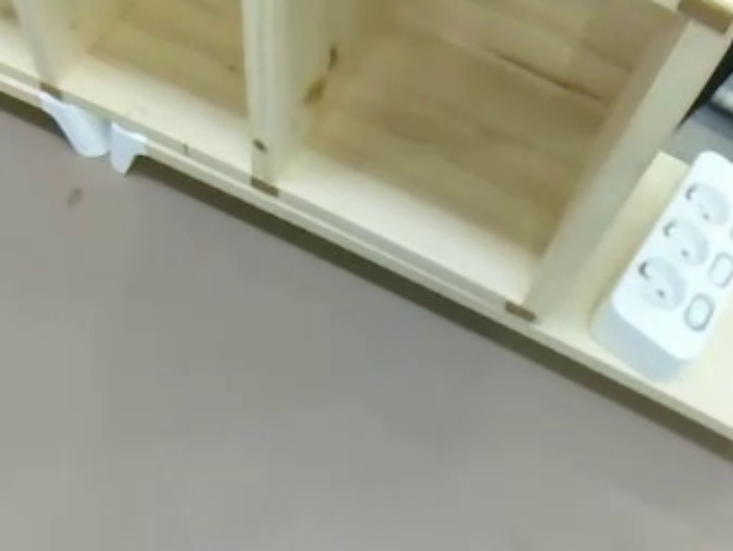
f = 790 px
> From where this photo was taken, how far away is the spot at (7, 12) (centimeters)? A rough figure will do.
58 cm
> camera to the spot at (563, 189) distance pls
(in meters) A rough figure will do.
0.55 m
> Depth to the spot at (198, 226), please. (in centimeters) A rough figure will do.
59 cm
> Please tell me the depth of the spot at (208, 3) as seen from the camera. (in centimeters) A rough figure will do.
60 cm
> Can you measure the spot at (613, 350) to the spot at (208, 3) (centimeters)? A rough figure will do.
40 cm
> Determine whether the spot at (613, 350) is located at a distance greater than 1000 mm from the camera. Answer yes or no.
no
